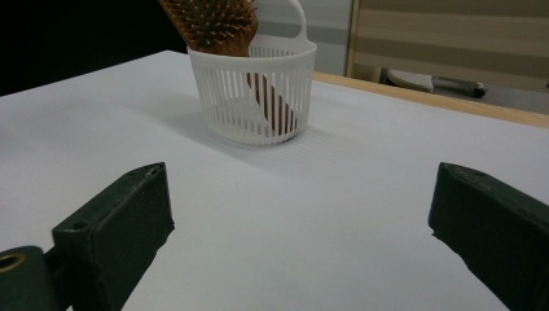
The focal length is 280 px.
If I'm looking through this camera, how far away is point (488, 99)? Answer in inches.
68.5
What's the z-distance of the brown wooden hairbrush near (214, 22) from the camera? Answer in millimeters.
275
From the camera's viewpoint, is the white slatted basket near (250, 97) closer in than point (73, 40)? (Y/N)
Y
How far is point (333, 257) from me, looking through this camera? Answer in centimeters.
19.1
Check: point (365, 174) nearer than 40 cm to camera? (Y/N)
Y
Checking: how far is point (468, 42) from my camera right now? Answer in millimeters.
1153
